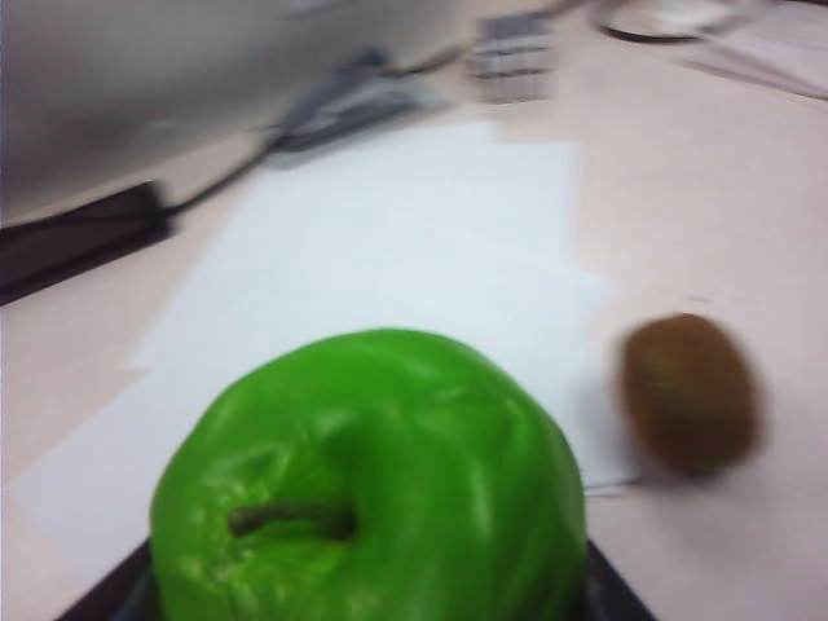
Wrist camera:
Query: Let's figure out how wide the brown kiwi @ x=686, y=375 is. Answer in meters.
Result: That'd be about 0.05 meters.
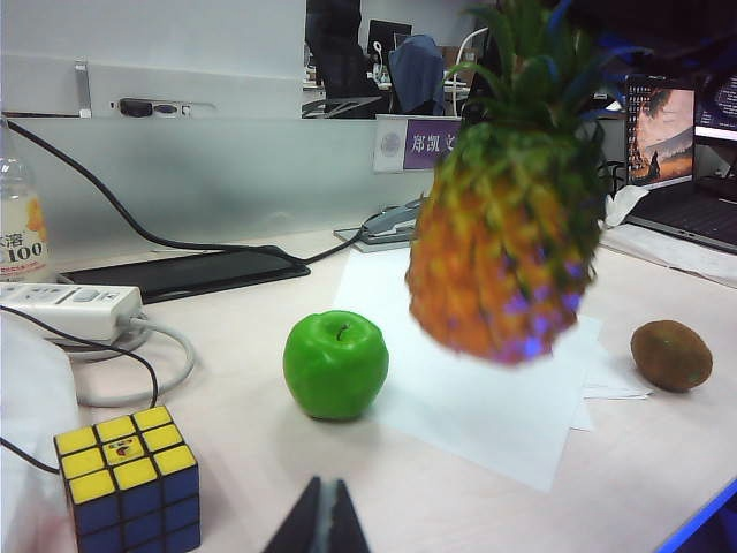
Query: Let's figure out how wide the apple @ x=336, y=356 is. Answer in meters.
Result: That'd be about 0.08 meters.
